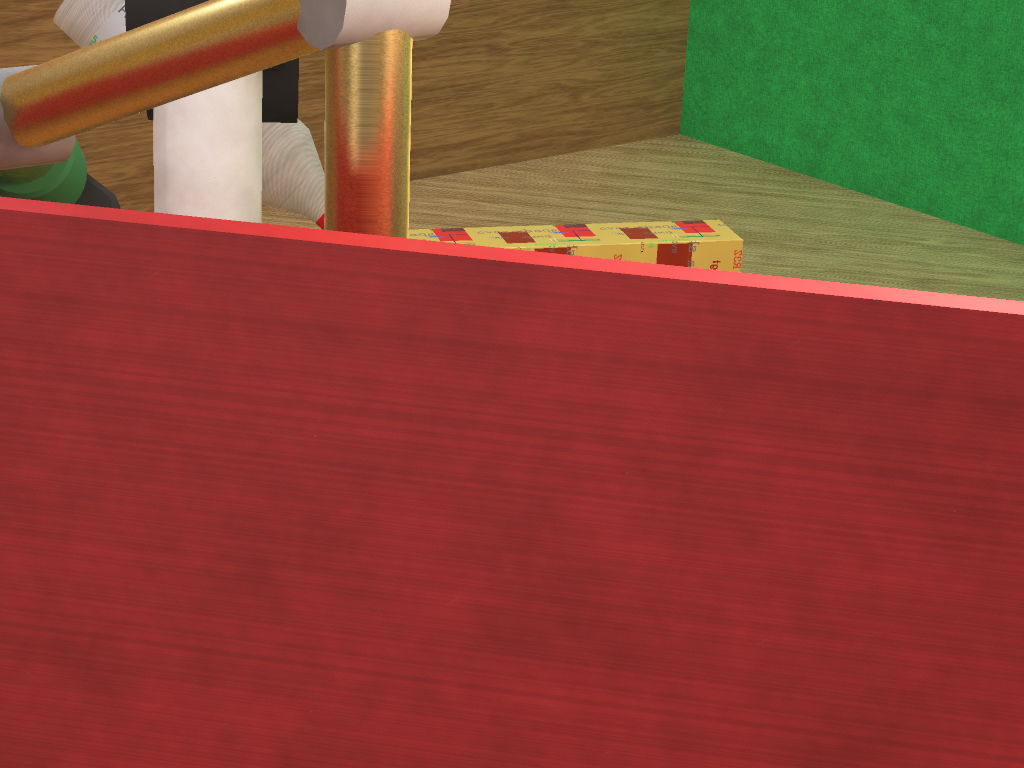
Q: Could you estimate how far the spot at pixel <733, 620> is from the camera (inches)? Leave out the unit.
A: 42.0
Q: Measure how far the spot at pixel <321, 210> and the spot at pixel <733, 620> are from each other. [inches] Leave out the unit.
A: 37.6
Q: How far is the spot at pixel <188, 522> to the spot at pixel <89, 144> (inches)? Leave out the unit.
A: 153.2
